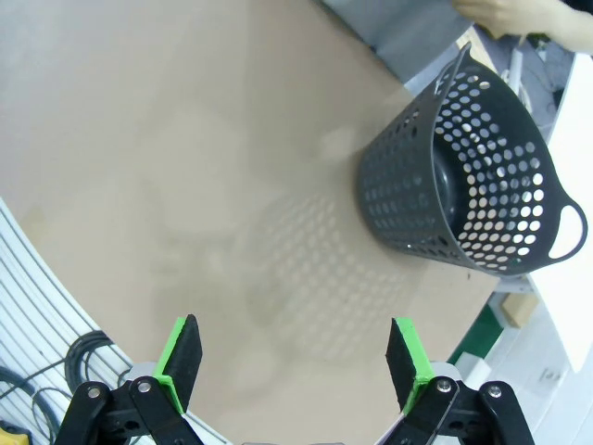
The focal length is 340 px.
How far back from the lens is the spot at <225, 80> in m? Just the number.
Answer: 0.436
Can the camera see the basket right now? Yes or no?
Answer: yes
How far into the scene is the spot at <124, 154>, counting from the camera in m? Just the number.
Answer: 0.391
